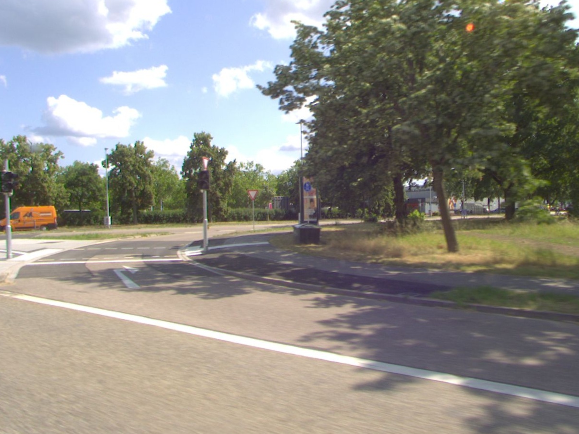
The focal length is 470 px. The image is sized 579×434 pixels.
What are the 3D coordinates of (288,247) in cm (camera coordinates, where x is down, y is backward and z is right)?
(114, -1824, -2)

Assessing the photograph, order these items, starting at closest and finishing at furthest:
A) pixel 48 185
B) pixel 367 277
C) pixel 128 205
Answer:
pixel 367 277 < pixel 48 185 < pixel 128 205

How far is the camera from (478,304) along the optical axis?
7767 mm

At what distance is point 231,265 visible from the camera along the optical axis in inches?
563

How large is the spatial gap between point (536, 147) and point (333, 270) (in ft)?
78.3

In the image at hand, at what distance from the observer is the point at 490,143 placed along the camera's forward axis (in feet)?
42.8

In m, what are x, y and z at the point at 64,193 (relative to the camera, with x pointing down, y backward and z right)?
(-2.53, -54.94, -25.01)

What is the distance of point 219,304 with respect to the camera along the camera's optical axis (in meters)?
8.46

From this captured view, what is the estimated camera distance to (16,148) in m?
53.0

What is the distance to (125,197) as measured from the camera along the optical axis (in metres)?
59.1

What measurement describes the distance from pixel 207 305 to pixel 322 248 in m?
9.10

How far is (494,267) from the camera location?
11793 mm

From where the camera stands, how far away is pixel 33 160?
5388 cm

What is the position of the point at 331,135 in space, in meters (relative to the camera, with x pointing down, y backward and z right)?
(-2.54, -15.37, 1.38)

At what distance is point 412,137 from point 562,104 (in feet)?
12.2

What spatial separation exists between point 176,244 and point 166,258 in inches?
264

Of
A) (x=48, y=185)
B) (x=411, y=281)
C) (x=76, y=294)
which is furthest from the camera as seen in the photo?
(x=48, y=185)

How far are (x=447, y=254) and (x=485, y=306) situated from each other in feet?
24.9

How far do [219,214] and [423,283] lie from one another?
5922 centimetres

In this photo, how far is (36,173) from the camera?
52.0m

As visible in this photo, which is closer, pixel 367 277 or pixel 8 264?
pixel 367 277

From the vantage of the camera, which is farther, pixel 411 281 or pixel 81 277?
pixel 81 277

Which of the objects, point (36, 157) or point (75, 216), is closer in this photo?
point (36, 157)
